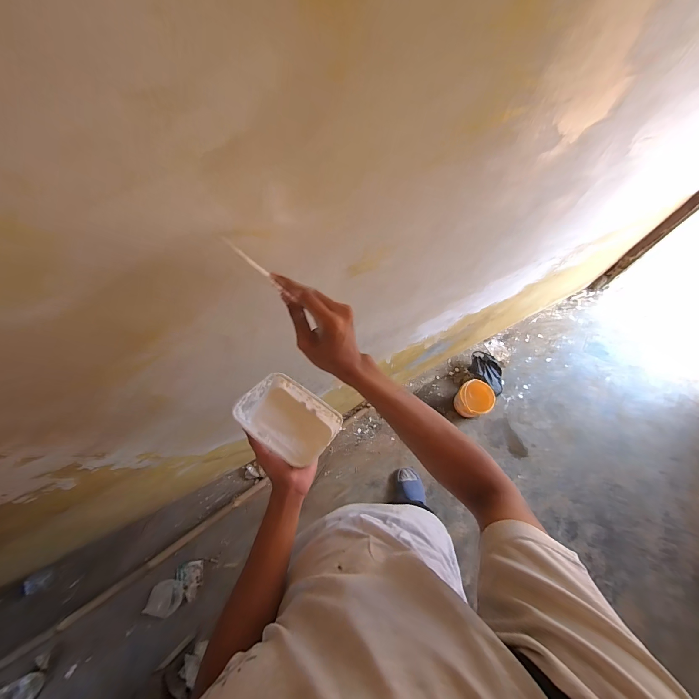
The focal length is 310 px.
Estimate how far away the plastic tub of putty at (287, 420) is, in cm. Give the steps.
Endpoints: (248, 391), (325, 449)
Real size ≈ 17.2 cm
Size in the image = √((325 - 248)² + (449 - 391)²) = 96 px
Depth = focal length × real size / size in the image = 310 × 17.2 / 96 = 55.5 cm
